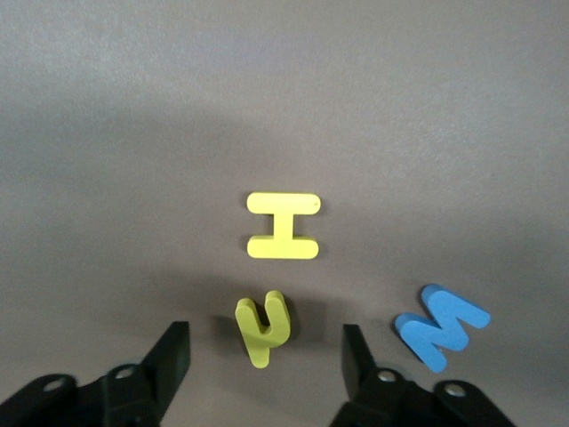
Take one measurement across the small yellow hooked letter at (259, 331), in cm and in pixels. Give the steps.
Physical size ≈ 2.4 cm
Opposite edges: (242, 337), (289, 321)
Apparent size = √((289 − 242)² + (337 − 321)²) = 50 px
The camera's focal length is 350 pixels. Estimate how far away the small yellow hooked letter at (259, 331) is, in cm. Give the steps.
Depth = focal length × physical size / apparent size = 350 × 2.4 / 50 = 16.8 cm
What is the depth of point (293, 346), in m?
0.17
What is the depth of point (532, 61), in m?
0.14
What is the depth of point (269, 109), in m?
0.15
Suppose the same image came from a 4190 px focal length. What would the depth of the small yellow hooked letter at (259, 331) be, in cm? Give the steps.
Depth = focal length × physical size / apparent size = 4190 × 2.4 / 50 = 201.1 cm
